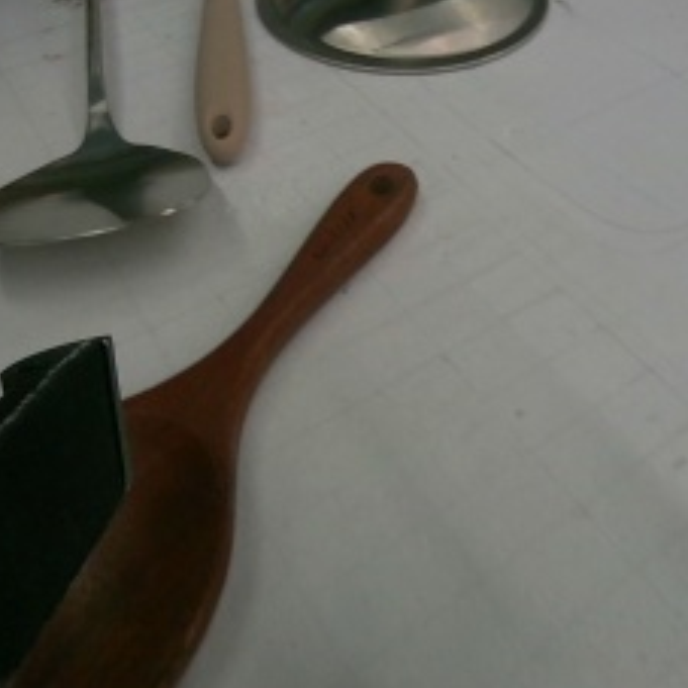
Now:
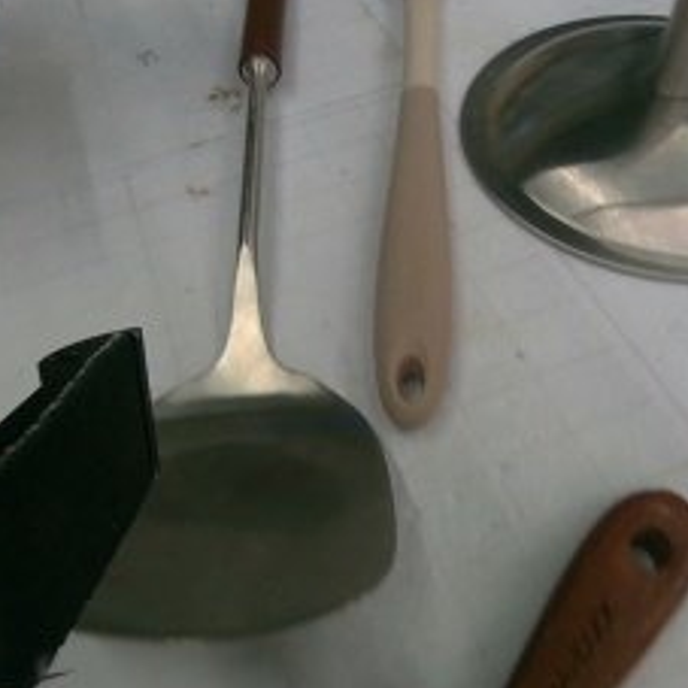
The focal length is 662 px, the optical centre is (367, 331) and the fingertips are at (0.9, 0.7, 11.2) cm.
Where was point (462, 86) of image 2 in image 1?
out of view
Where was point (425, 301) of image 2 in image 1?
[228, 84]
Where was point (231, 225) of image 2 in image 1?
[82, 72]
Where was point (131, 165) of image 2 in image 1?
out of view
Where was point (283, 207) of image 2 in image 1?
[122, 60]
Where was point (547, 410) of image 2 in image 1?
[322, 148]
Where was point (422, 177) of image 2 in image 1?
[224, 17]
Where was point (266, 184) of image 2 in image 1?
[106, 44]
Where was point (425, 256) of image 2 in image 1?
[227, 61]
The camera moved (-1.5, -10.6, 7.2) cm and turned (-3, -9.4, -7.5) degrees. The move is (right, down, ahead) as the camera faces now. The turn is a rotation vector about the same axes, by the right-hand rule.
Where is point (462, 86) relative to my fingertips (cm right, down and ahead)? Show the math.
In image 1: out of view, so can't triangulate
Depth by eye: about 26.9 cm
Right of the camera = (x - centre x) * depth / focal length = (462 - 367) * 26.9 / 662 = 3.9 cm
Down from the camera = (y - centre y) * depth / focal length = (86 - 331) * 26.9 / 662 = -10.0 cm
From the fingertips = (right, down, depth) - fingertips = (3.9, -10.0, 26.9) - (0.9, 0.7, 11.2) = (3.0, -10.7, 15.7) cm
Between the fingers? no
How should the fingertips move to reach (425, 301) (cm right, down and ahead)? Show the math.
In image 1: (228, 84)
Lens distortion: small
Without the rotation = (228, 84) rotated by (3, 9.4, 7.5) degrees = (372, 39)
Shift in y = 39 - 301 = -262 px
Pixels from centre = 39 - 331 = -292 px
Depth = (focal length * move down - pixels from centre * move ahead) / shift = (662 * (-10.6) - (-292) * 7.2) / (-262) = (-7017.2 - (-2102.4)) / (-262) = -4914.8 / (-262) = 18.8 cm
Right of the camera = (x - centre x) * depth / focal length = (425 - 367) * 18.8 / 662 = 1.6 cm
Down from the camera = (y - centre y) * depth / focal length = (301 - 331) * 18.8 / 662 = -0.9 cm
From the fingertips = (right, down, depth) - fingertips = (1.6, -0.9, 18.8) - (0.9, 0.7, 11.2) = (0.7, -1.6, 7.6) cm
Between the fingers? no
